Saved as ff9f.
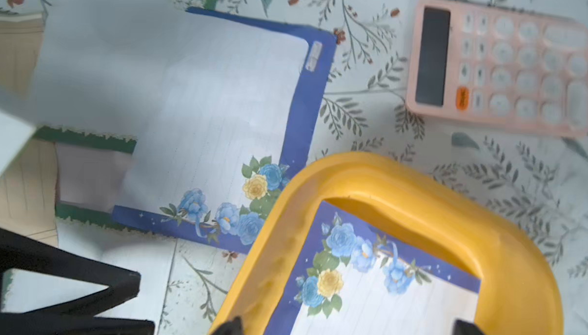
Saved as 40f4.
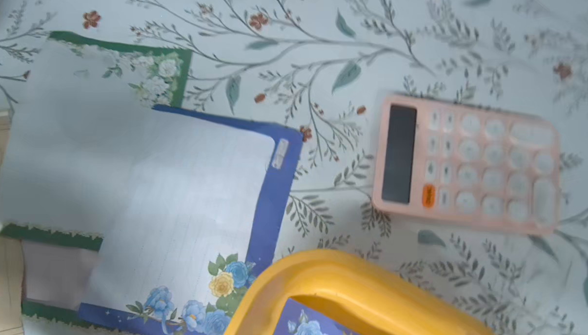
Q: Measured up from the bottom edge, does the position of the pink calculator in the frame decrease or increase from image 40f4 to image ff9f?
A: Increase.
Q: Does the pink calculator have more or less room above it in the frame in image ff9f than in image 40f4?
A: Less.
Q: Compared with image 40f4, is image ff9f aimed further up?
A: No.
